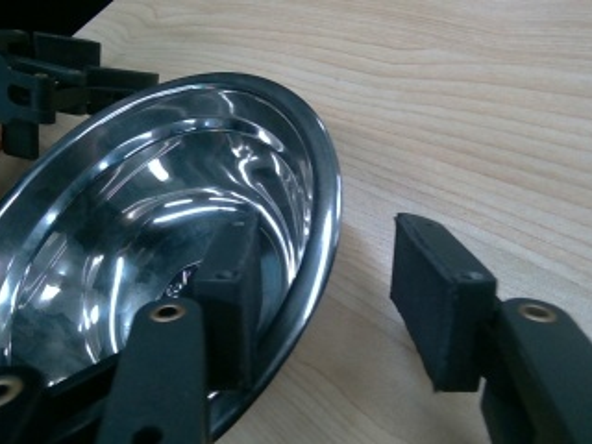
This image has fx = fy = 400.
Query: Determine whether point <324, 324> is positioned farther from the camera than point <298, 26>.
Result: no
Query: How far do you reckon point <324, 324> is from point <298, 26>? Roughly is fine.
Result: Looks like 7 inches.
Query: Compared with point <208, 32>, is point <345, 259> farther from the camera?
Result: no
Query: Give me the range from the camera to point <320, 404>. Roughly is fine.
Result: About 5 inches.
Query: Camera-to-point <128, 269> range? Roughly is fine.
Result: Somewhere near 6 inches.
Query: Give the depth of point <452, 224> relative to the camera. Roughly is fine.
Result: That's 5 inches.
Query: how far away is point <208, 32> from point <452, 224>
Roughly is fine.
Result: The distance is about 8 inches.
